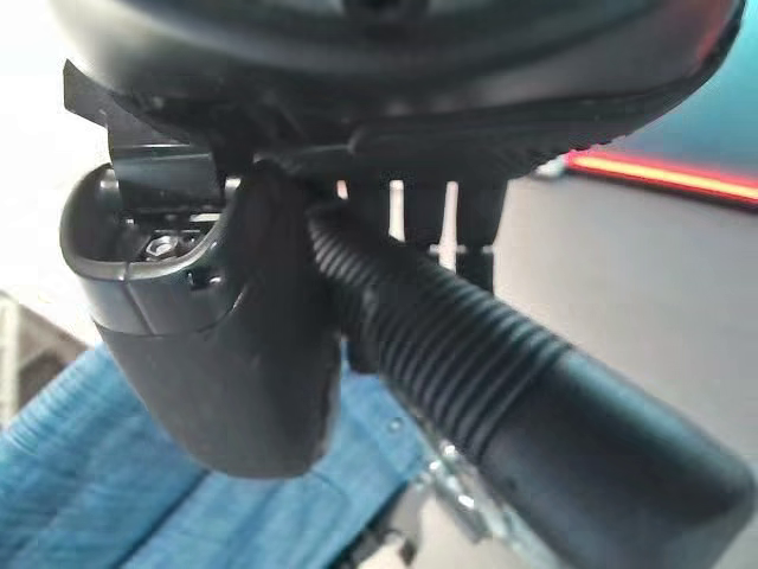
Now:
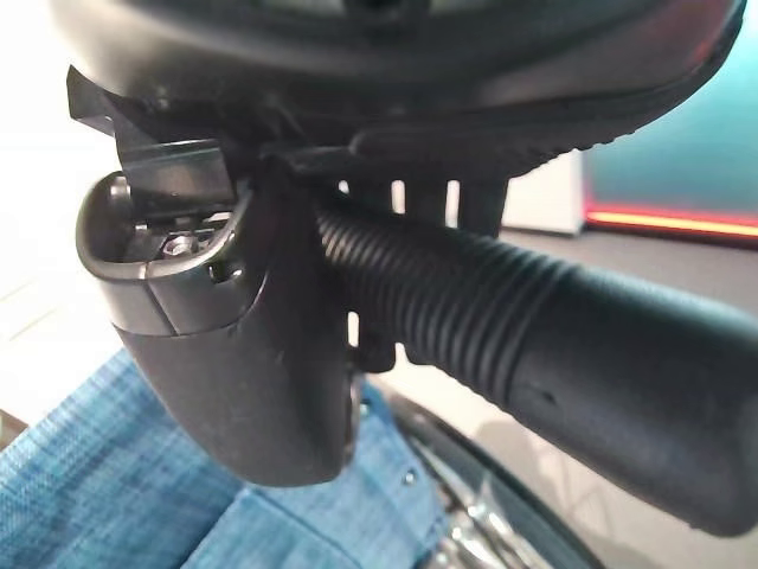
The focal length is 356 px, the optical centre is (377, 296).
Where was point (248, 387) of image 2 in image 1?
moved
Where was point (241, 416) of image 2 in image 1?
moved
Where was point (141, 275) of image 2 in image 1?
moved
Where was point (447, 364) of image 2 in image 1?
on the gripper
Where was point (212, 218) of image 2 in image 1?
moved
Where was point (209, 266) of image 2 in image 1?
moved
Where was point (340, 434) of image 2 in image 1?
on the gripper
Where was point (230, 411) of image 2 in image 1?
moved
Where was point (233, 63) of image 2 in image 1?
on the gripper
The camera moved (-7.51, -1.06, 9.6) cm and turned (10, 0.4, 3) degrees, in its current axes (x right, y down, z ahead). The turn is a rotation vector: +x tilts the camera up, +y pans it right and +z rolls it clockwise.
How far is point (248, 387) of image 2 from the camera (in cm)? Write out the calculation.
Match in image 1: it moved, so can't triangulate
Depth ~ 7.2 cm
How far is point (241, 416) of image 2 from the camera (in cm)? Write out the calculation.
Match in image 1: it moved, so can't triangulate
Depth ~ 7.7 cm
